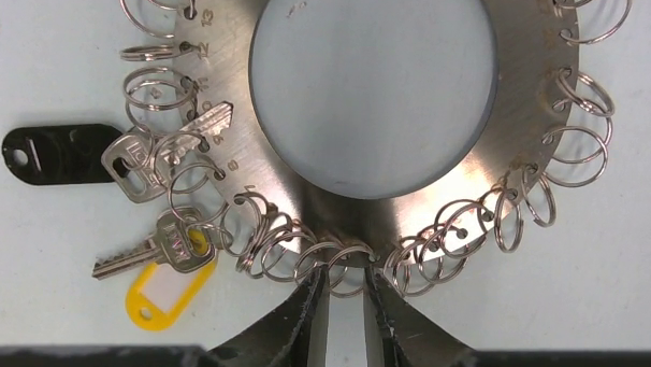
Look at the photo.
Question: Splitting the image with a vertical line between the yellow-tagged key located at [161, 294] and the black-tagged key located at [44, 156], is the yellow-tagged key located at [161, 294] in the left or right part?
Answer: right

Question: If the yellow-tagged key located at [161, 294] tows the black-tagged key located at [44, 156] behind it, which way is the pair heading in the image, left or right?
Answer: right

Question: Sweeping a ruler's edge bottom-to-top across the picture, which object does it meet first, the yellow-tagged key located at [161, 294] or the black-tagged key located at [44, 156]?
Answer: the yellow-tagged key

